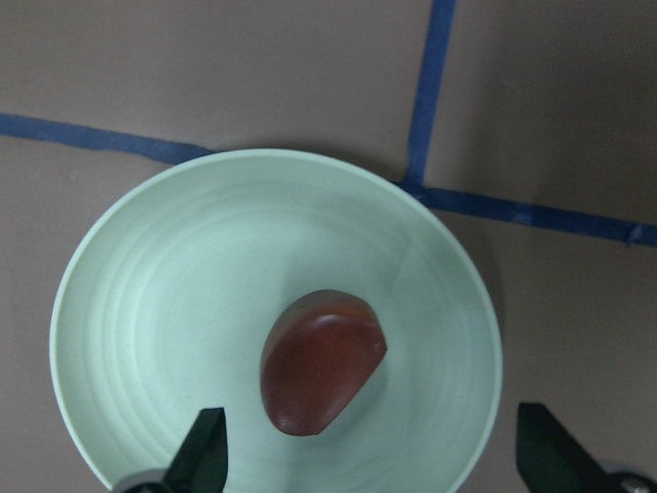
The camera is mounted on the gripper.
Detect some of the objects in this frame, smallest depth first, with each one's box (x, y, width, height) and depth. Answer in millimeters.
dark red plastic fruit: [261, 290, 126, 145]; 184 mm
light green bowl: [50, 150, 451, 343]; 220 mm

